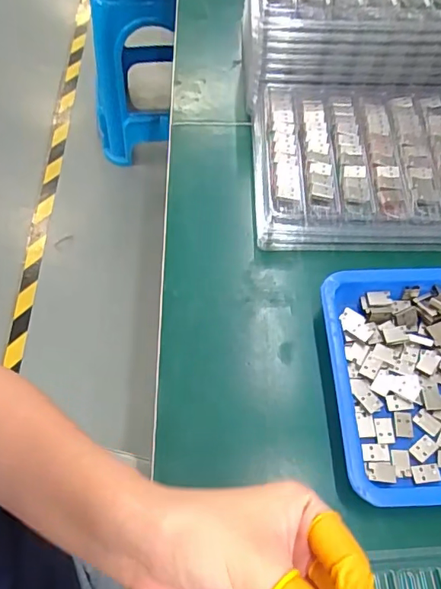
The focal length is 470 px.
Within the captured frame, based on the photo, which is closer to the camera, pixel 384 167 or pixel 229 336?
pixel 229 336

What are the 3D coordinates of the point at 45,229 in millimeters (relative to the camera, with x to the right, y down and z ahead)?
(-538, -184, 1533)

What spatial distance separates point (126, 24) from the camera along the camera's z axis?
137.6 cm

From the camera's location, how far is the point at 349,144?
0.437m

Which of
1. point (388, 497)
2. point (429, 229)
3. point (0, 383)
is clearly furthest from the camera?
point (429, 229)

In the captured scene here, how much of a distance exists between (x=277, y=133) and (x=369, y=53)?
4.38 inches

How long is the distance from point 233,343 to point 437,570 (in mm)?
199

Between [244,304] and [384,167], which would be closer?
[244,304]

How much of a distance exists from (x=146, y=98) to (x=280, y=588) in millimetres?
1888

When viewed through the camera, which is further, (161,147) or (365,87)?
(161,147)

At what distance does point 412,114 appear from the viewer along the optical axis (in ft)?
1.516

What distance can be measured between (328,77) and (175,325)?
28.1cm

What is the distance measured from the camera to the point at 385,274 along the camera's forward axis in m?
0.362

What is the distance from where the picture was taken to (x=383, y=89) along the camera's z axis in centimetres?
48.8

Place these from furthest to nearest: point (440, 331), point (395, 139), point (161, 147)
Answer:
point (161, 147) → point (395, 139) → point (440, 331)

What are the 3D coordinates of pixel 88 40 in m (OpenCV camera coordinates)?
(-0.487, -0.915, 1.982)

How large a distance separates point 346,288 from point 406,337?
0.057 m

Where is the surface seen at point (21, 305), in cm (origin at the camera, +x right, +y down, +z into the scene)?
(-53.7, 4.2, 131.1)

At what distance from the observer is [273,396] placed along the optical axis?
0.331 metres

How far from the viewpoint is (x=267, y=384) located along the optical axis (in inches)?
13.20

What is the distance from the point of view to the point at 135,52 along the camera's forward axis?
1.727 meters

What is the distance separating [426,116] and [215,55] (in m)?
0.486

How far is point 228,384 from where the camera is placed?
1.110ft
